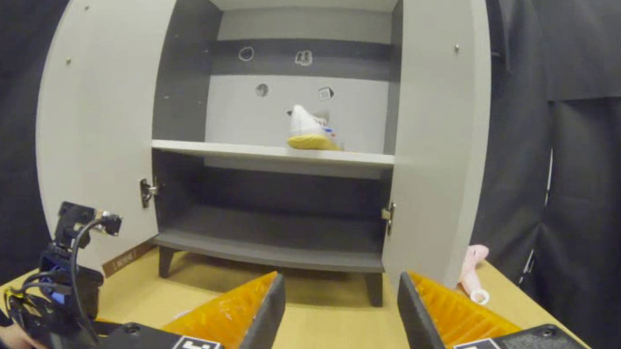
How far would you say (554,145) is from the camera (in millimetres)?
800

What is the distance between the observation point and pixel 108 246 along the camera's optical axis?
36.9 cm

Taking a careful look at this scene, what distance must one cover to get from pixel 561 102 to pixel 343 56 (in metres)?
0.899

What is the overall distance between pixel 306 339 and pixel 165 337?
427 mm

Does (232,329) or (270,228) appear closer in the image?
(232,329)

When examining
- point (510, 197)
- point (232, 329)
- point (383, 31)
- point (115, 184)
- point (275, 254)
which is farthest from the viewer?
point (510, 197)

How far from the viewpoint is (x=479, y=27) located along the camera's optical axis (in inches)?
6.67

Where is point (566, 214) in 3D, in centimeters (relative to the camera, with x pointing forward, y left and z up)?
(74.0, -99.0, -19.1)

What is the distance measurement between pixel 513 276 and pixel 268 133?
1238 millimetres

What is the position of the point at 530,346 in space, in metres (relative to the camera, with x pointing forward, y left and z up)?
(0.047, -0.062, -0.059)

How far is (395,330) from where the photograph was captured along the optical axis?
1.415 ft

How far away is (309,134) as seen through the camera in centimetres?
43.9

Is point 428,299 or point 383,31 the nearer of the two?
point 428,299

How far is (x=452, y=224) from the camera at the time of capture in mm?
209

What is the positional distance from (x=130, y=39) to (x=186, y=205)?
1.529ft

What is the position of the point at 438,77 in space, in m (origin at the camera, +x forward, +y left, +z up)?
(0.260, -0.135, 0.119)

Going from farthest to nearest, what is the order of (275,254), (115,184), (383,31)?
(383,31) → (275,254) → (115,184)

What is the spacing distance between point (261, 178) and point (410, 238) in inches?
20.15

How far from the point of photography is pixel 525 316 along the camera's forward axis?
0.386m

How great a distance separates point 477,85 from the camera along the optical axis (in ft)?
0.585

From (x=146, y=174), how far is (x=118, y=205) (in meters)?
0.103

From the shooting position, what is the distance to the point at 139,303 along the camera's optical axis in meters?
0.412
